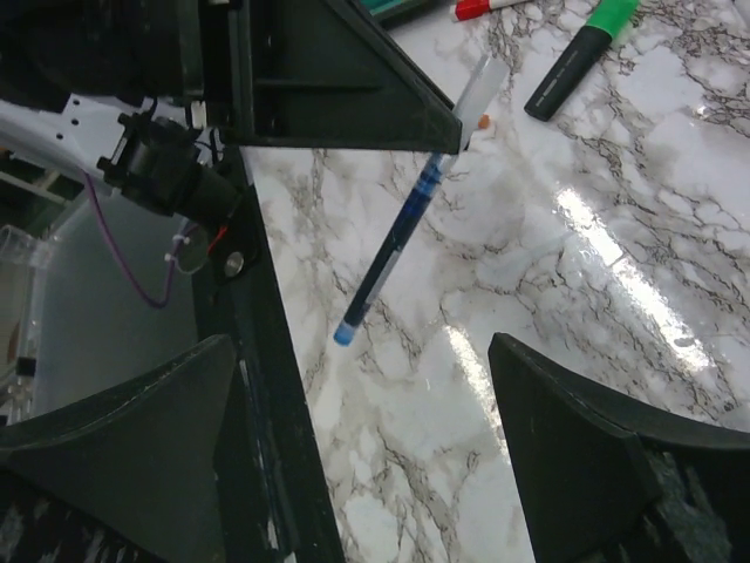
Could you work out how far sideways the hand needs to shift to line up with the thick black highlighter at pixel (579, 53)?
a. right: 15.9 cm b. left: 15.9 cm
a
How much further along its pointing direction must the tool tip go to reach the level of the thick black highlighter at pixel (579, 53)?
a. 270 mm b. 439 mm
a
